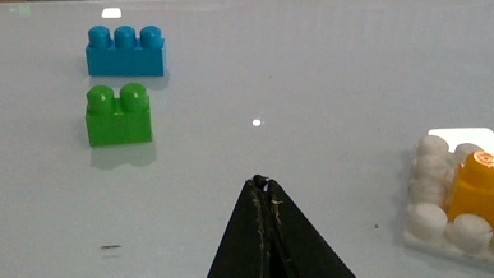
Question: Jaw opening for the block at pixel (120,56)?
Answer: It measures about 0.062 m.

